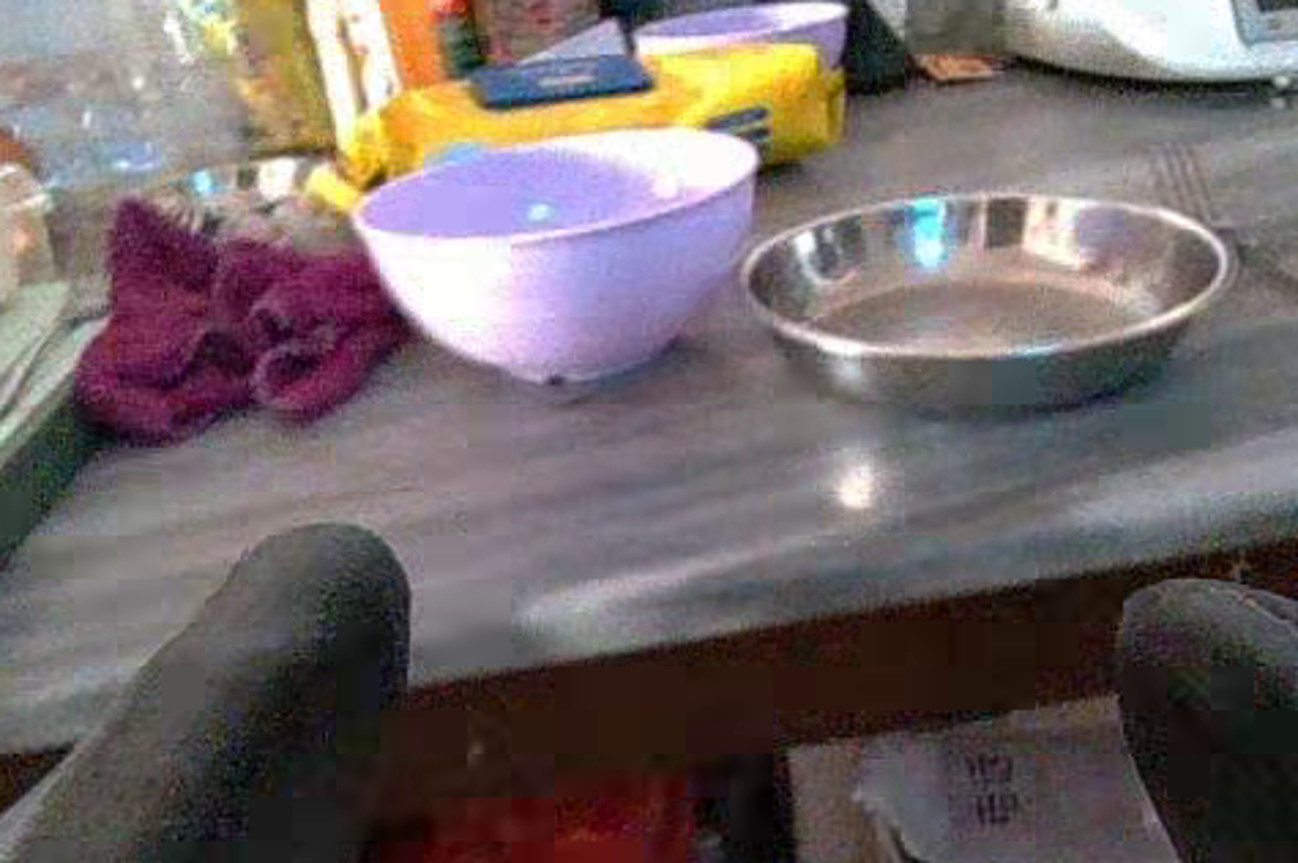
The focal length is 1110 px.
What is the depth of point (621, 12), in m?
0.769
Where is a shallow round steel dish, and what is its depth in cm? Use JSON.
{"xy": [949, 301], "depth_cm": 39.4}
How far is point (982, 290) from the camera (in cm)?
39.9
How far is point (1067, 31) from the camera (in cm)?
67.2
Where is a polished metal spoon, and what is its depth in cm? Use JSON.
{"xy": [1181, 178], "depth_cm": 51.5}
